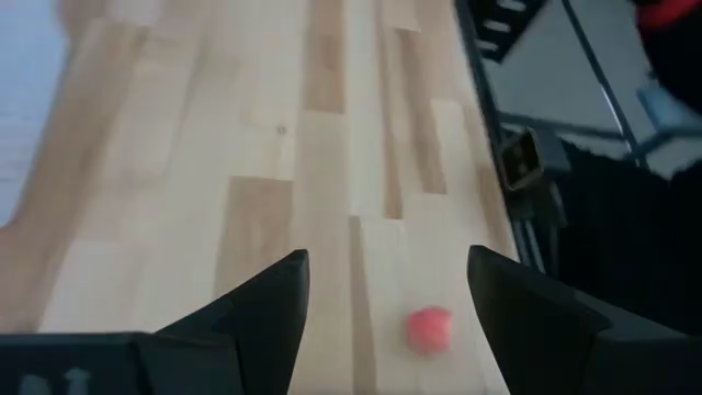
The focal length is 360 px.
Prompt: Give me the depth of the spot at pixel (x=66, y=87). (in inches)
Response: 10.8 in

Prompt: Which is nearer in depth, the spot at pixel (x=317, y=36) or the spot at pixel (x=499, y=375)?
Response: the spot at pixel (x=499, y=375)

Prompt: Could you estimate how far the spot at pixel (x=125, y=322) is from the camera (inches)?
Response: 8.4 in

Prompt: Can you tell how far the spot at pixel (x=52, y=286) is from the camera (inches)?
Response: 8.3 in

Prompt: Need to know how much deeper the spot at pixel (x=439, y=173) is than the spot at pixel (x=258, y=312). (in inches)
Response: 10.3 in

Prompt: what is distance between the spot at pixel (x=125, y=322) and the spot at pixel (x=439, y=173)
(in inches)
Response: 10.4 in

